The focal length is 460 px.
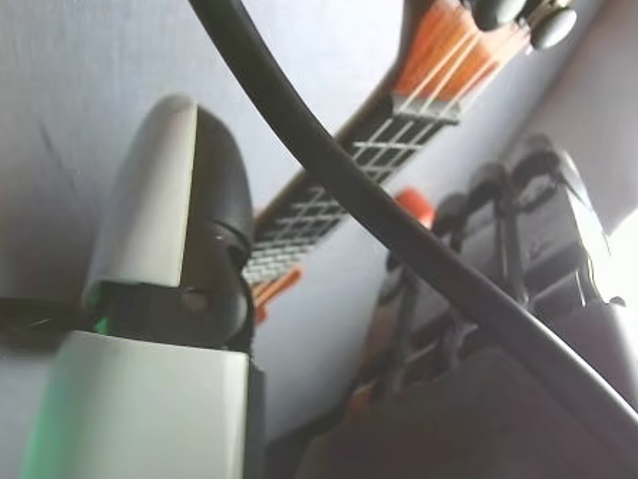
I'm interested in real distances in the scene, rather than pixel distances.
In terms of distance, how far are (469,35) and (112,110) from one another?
0.160 metres

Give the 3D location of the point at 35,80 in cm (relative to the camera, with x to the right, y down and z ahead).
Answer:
(-10.1, -5.6, 18.8)

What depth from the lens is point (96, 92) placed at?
0.665ft

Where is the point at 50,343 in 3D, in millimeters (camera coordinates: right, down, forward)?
(-156, 62, 292)

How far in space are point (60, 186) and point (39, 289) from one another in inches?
2.62

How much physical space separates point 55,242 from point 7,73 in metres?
0.087

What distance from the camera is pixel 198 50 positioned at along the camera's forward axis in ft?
0.692

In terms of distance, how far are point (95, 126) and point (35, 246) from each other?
70 mm

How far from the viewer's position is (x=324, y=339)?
1.660 ft

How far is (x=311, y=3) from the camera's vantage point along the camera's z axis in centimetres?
21.9

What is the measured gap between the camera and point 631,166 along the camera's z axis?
320mm

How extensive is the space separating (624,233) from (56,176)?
37.7 cm

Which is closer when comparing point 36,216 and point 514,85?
point 36,216

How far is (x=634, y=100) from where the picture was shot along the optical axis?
0.312 metres

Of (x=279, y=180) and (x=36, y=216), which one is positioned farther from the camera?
(x=279, y=180)

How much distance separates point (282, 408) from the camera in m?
0.581

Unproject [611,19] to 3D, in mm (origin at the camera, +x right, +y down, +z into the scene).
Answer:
(208, -158, 319)

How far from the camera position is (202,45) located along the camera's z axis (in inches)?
8.25

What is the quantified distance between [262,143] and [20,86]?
0.351ft

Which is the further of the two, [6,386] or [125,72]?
[6,386]

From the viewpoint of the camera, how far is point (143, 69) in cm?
20.5
